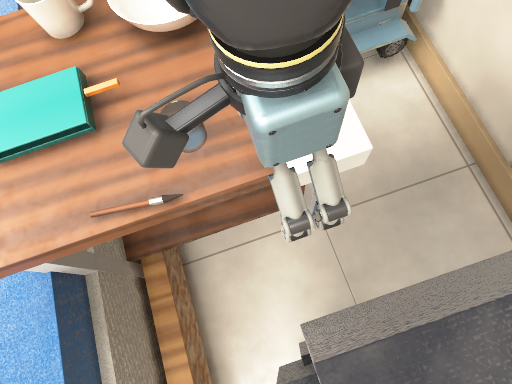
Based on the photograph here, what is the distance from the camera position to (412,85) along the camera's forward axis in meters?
1.417

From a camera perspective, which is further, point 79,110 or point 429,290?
point 79,110

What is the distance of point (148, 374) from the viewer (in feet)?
2.849

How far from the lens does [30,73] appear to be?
0.636 m

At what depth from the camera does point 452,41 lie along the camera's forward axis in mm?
1222

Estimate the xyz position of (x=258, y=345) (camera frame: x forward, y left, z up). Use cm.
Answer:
(117.3, -0.9, -53.4)

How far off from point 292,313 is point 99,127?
908mm

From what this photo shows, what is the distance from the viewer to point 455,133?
1335 mm

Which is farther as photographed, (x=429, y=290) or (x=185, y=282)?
(x=185, y=282)

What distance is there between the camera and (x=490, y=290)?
1.120 ft

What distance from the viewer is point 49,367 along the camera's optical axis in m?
0.626

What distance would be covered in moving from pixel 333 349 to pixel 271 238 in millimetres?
962

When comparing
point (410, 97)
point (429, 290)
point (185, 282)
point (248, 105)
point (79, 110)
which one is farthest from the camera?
point (410, 97)

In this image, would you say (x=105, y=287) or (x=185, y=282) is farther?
(x=185, y=282)

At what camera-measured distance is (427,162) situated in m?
1.311

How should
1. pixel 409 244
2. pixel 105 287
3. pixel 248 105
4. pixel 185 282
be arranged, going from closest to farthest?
1. pixel 248 105
2. pixel 105 287
3. pixel 185 282
4. pixel 409 244

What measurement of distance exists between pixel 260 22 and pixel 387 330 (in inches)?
11.84

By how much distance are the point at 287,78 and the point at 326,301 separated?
115.5cm

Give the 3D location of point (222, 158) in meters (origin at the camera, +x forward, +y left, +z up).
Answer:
(0.544, 0.054, 0.054)

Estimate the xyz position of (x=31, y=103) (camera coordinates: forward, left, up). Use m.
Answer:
(0.574, 0.383, 0.151)

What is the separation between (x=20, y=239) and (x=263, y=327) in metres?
0.865

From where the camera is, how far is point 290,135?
0.180 metres

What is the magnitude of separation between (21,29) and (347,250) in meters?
1.122
